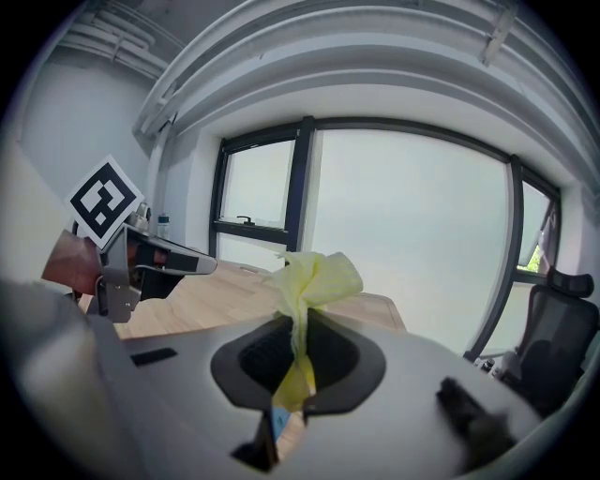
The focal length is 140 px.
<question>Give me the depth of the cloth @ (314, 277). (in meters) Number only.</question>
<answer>0.109</answer>
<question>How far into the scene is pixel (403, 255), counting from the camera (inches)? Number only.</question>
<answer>31.3</answer>
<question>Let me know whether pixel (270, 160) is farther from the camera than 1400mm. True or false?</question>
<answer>False</answer>
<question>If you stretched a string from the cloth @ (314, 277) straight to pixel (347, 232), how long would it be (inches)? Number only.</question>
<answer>34.1</answer>
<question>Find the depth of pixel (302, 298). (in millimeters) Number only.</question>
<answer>100</answer>
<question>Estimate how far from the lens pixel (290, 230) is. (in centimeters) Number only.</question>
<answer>95.0</answer>
